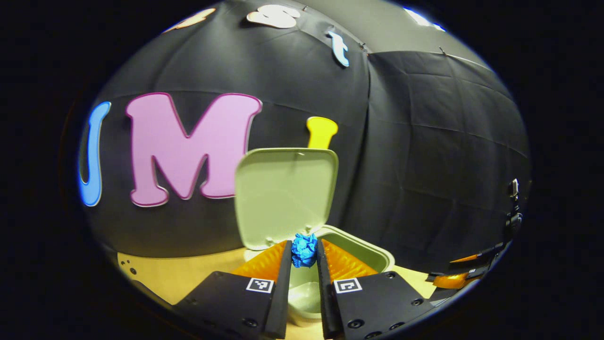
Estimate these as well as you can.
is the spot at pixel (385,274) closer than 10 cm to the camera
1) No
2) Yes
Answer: 2
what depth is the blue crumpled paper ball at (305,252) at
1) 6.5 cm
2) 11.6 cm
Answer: 2
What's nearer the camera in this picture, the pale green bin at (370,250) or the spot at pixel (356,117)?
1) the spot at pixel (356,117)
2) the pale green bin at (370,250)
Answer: 2
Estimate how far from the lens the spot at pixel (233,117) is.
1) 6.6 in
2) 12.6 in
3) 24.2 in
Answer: 2
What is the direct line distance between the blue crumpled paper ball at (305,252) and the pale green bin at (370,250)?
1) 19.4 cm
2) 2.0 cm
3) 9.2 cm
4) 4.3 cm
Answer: 1
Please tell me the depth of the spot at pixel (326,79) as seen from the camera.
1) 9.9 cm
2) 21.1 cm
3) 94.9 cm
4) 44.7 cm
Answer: 4
